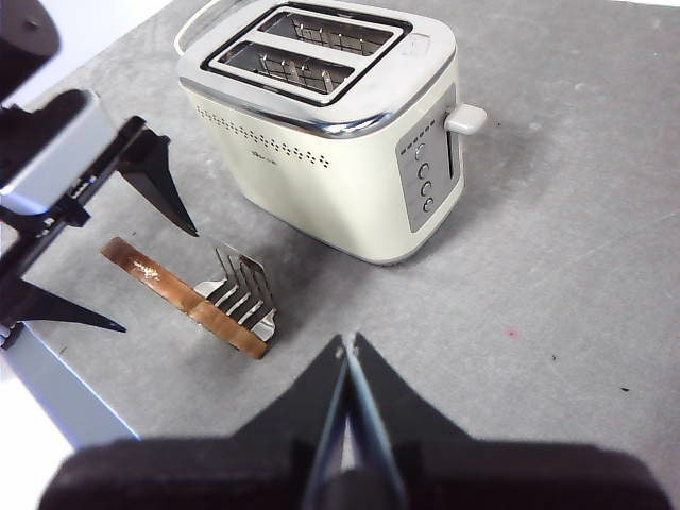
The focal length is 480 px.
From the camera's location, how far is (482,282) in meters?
0.445

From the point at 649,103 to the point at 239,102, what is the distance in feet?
1.461

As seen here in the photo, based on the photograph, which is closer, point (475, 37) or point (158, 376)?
point (158, 376)

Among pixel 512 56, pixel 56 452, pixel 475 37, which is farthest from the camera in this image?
pixel 475 37

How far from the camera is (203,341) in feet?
1.562

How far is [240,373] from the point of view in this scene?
0.446 m

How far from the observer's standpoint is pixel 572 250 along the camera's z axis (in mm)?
443

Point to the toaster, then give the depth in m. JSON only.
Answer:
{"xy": [328, 117], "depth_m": 0.347}

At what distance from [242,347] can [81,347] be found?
204mm

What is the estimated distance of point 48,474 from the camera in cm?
43.0

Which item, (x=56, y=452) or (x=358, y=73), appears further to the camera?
(x=56, y=452)

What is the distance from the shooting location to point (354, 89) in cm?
35.8

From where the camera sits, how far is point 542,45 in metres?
0.638

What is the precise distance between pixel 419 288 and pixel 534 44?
40.8 centimetres

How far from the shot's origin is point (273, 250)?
52.9 centimetres

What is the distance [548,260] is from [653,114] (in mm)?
229

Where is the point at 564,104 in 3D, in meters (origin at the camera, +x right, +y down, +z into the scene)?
(0.252, -0.173, 0.561)

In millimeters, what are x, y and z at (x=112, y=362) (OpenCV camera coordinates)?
(-238, 110, 486)
